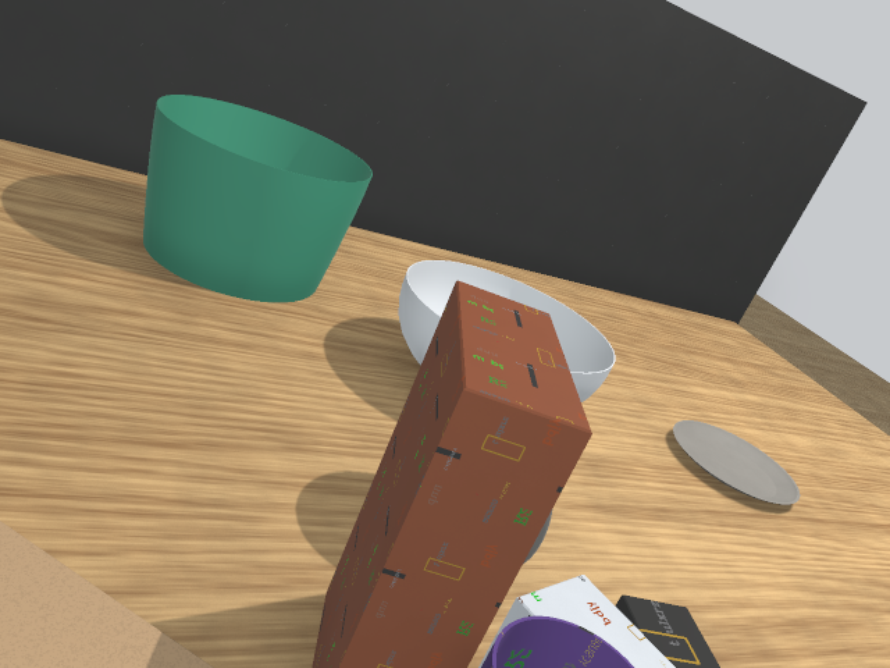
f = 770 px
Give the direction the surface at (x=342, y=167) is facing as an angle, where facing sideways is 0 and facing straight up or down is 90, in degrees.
5
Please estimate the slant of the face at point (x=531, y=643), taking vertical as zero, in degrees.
0
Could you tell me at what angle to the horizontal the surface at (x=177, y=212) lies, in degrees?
83
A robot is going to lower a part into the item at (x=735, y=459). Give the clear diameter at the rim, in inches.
5.2
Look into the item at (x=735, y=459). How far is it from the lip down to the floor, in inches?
0.3
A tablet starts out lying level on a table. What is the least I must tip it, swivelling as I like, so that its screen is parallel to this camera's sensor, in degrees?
68
